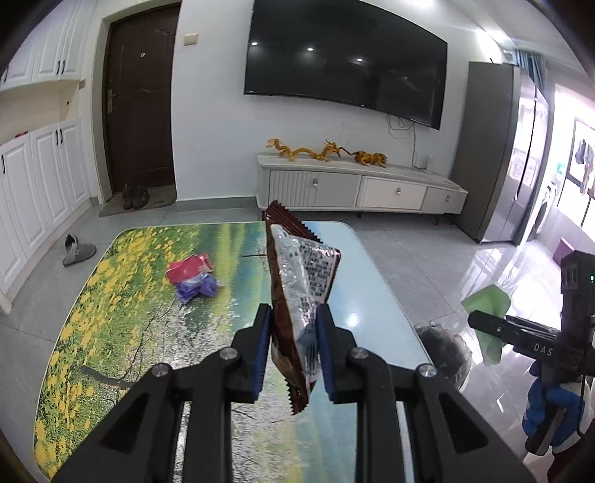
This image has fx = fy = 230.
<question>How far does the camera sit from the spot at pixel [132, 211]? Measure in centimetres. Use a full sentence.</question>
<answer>Along the camera's viewing axis, the spot at pixel [132, 211] is 151.5 cm out.</answer>
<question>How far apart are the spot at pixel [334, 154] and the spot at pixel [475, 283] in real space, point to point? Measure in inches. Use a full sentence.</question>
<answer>The direct distance between the spot at pixel [334, 154] and the spot at pixel [475, 283] works out to 51.3 in.</answer>
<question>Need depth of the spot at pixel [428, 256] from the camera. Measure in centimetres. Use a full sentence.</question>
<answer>From the lens, the spot at pixel [428, 256] is about 132.7 cm away.</answer>
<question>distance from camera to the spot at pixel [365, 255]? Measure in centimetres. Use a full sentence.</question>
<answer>The spot at pixel [365, 255] sits 45.4 cm from the camera.</answer>
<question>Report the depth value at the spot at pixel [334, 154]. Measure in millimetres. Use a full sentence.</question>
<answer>Looking through the camera, the spot at pixel [334, 154] is about 1469 mm away.</answer>
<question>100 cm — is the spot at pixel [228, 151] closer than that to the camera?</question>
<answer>No.</answer>
